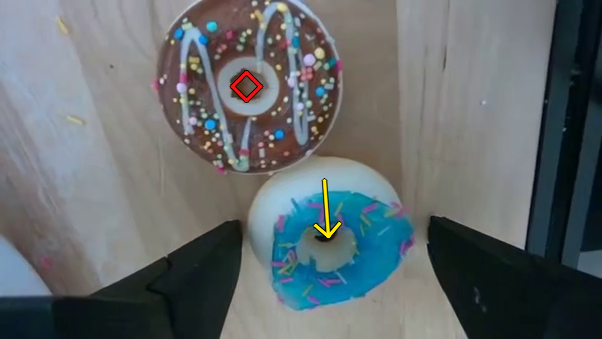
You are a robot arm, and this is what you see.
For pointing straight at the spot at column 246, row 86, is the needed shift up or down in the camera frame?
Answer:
The gripper should go up.
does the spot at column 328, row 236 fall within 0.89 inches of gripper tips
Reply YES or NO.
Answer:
YES.
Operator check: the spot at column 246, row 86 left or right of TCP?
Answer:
Left, I think.
